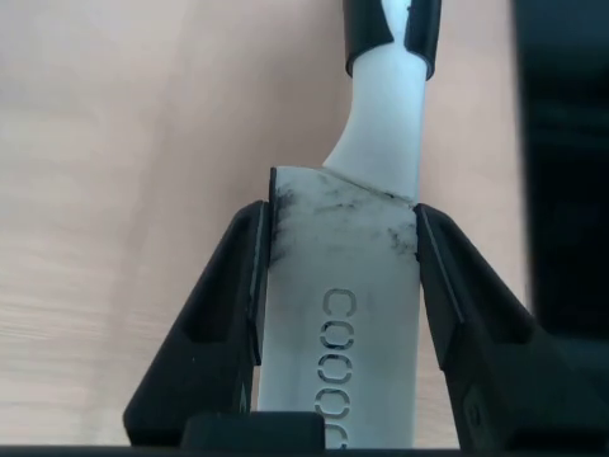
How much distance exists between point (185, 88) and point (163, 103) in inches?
0.57

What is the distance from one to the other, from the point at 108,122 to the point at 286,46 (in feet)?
0.33

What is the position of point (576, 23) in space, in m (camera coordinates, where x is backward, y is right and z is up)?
(-0.217, 0.147, 0.110)

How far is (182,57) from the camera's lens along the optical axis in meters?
0.23

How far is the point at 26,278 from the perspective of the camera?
0.18 metres

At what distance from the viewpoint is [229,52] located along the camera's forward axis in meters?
0.23

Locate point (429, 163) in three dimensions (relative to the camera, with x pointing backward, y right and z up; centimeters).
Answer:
(-20.1, 6.1, 3.2)

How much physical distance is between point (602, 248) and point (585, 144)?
53 millimetres

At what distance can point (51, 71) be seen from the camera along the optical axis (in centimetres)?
22.5

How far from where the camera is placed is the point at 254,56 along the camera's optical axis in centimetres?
22.3

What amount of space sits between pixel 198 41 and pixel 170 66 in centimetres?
2.2

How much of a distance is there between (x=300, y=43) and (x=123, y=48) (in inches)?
3.85

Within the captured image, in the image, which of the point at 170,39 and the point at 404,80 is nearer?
the point at 404,80

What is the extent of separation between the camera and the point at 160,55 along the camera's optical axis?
226 millimetres

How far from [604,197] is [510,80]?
7.4cm

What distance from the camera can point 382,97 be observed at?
13.7cm

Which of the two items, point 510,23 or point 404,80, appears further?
point 510,23

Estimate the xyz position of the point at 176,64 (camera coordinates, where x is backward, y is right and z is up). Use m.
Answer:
(-0.223, -0.069, 0.089)

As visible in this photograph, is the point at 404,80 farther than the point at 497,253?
No

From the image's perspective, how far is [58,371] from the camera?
0.17 m

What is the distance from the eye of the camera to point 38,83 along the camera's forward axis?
222 mm
